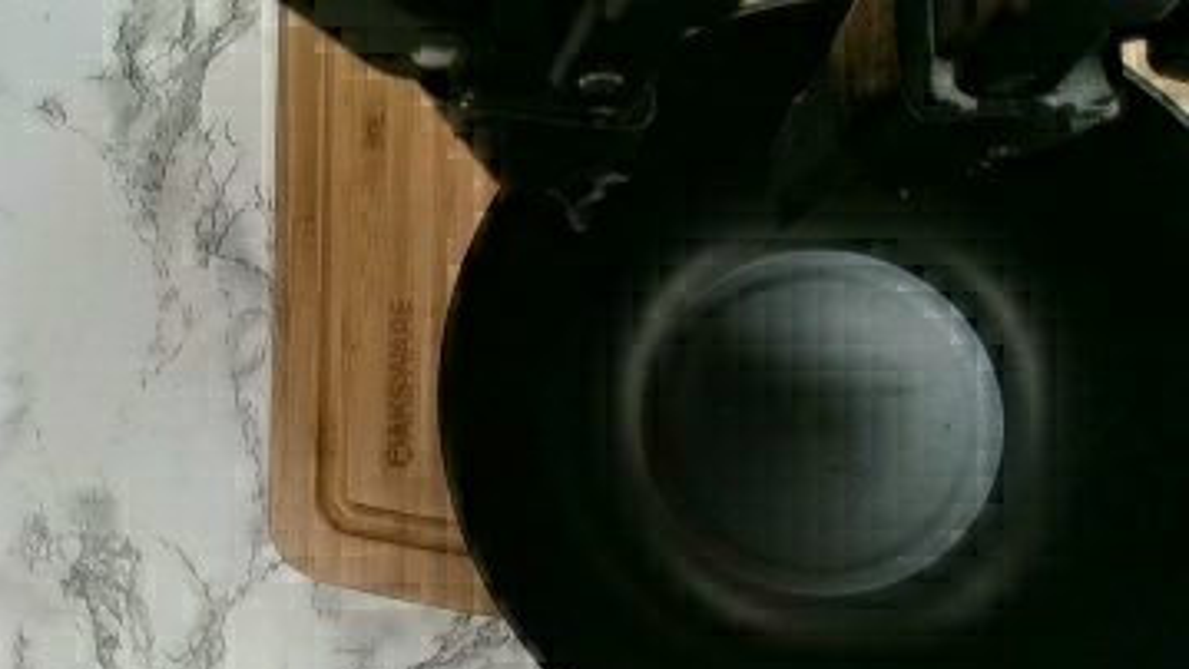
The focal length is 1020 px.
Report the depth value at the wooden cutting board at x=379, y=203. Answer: It's 12.0 inches away.
